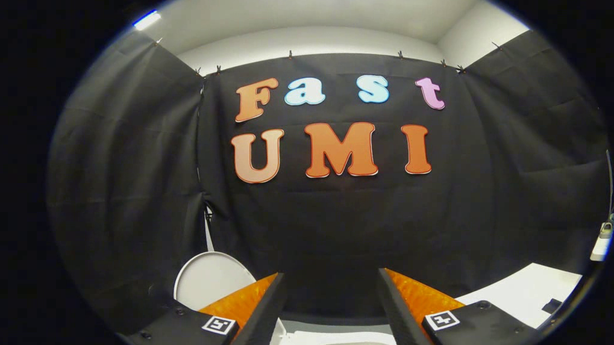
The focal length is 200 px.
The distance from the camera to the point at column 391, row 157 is 39.2 inches.
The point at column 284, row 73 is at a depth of 45.5 inches.
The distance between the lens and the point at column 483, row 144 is 35.7 inches.
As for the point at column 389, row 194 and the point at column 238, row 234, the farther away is the point at column 238, row 234.
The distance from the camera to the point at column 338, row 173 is 40.0 inches.
